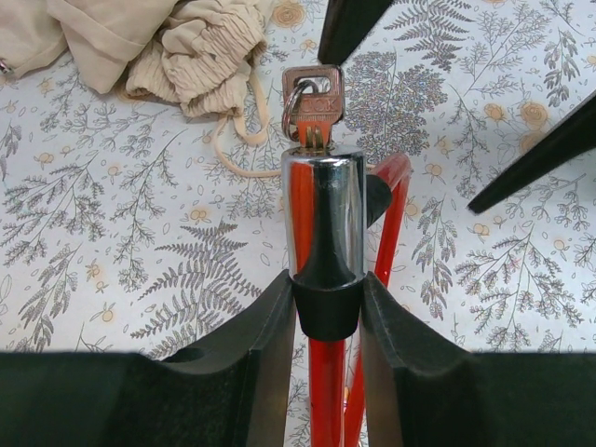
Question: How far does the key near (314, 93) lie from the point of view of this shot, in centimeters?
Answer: 11.3 cm

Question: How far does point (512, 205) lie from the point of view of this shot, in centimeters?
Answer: 34.0 cm

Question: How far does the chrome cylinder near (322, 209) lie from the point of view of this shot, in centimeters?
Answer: 11.2 cm

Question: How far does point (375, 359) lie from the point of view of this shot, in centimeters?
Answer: 8.3 cm

